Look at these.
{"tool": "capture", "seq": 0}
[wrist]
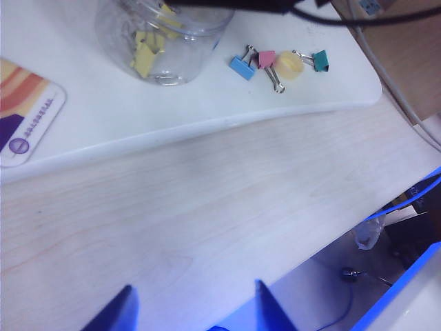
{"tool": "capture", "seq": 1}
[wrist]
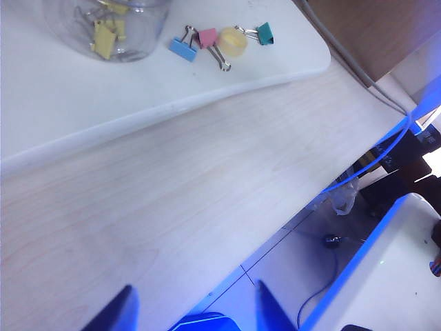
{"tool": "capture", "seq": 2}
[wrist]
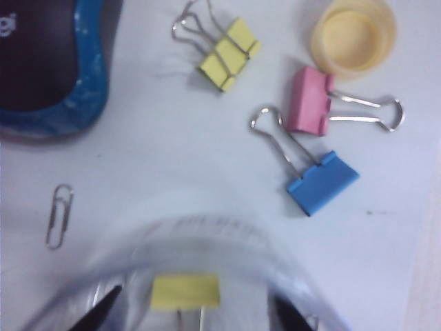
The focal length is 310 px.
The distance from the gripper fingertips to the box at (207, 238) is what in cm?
4.0 centimetres.
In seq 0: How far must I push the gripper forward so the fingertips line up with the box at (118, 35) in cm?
22.1 centimetres.
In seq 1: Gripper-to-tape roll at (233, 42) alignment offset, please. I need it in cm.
Right: 1.4 centimetres, up: 3.0 centimetres.
